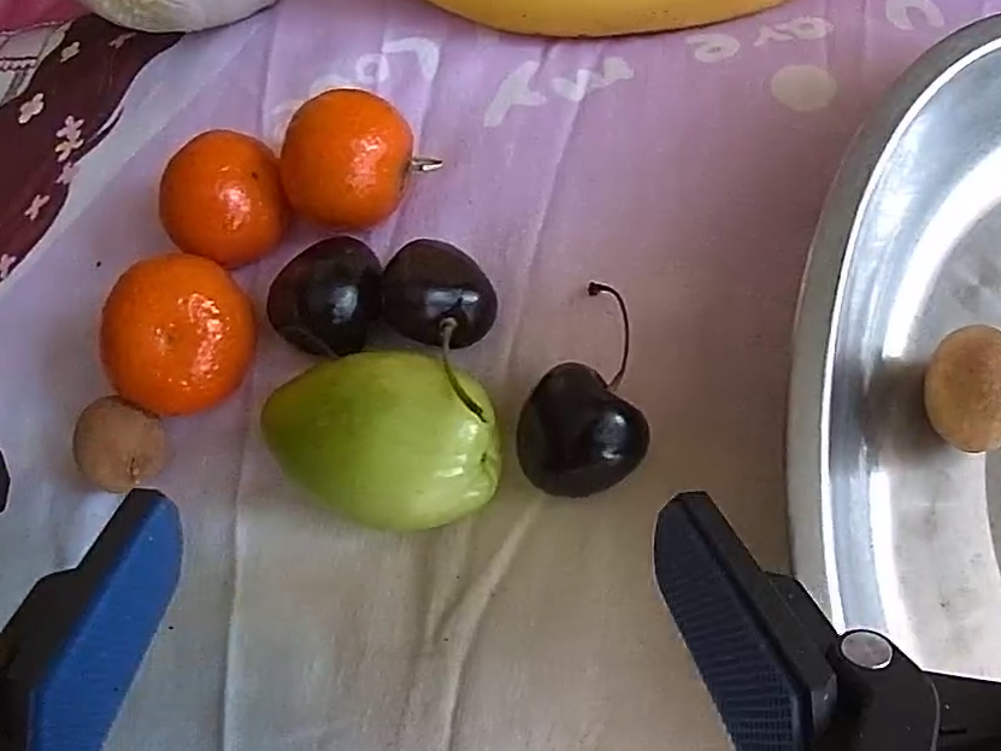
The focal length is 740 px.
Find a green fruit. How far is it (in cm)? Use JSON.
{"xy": [374, 434], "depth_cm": 14.7}
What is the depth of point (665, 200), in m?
0.178
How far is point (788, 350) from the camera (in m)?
0.155
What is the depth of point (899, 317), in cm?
14.5
